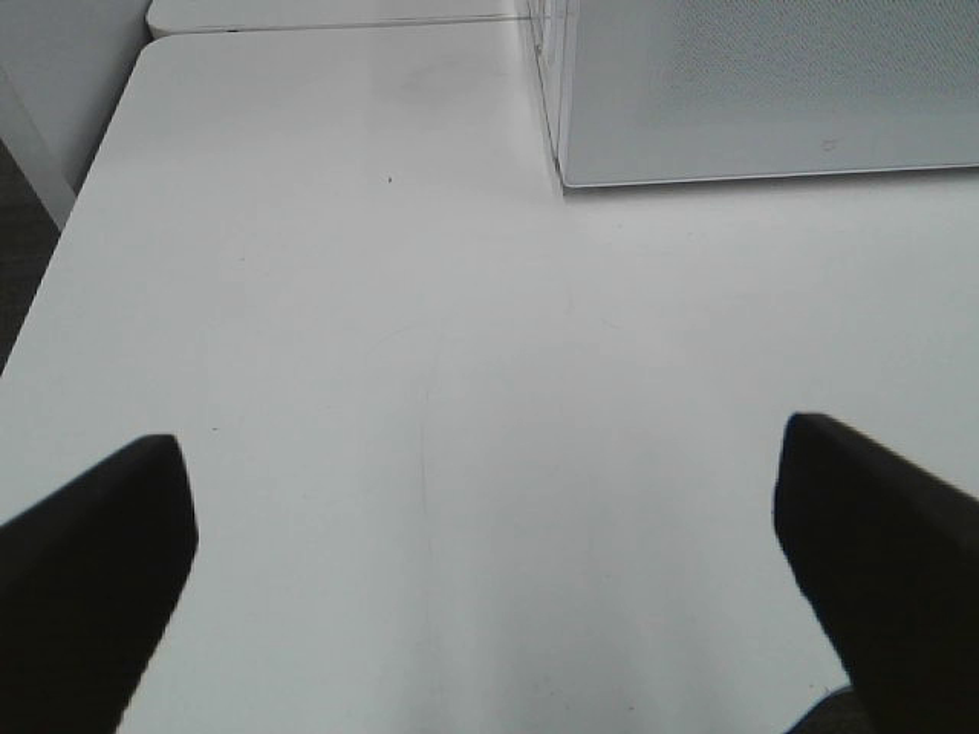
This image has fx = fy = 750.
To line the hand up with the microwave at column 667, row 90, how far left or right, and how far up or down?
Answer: 117 mm to the right and 46 mm up should do it.
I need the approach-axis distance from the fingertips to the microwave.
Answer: 386 mm in the pointing direction.
